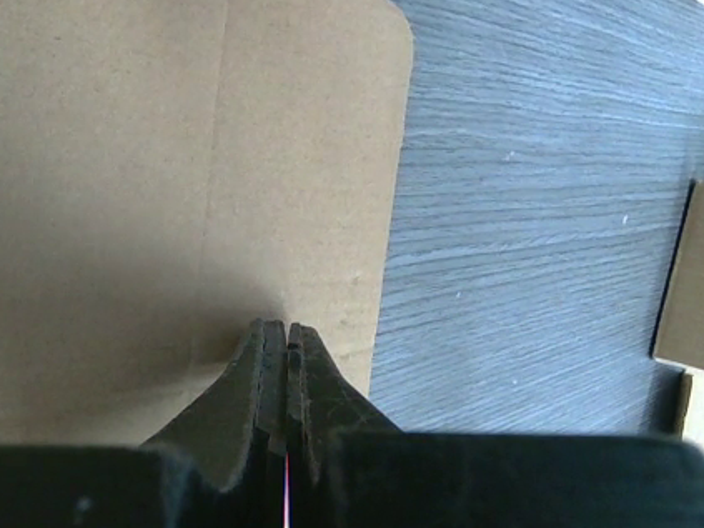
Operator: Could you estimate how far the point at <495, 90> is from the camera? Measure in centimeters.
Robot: The camera is 20.1 cm from the point at <495, 90>.
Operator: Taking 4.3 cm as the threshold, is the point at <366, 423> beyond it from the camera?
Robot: Yep
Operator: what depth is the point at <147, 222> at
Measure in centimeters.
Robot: I'd say 12.6 cm.
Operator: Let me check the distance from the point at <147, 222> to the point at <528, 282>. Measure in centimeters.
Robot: They're about 14.8 cm apart.
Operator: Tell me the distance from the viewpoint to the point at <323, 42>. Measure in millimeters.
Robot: That's 151 mm.
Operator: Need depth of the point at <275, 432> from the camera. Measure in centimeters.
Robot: Its depth is about 8.7 cm.
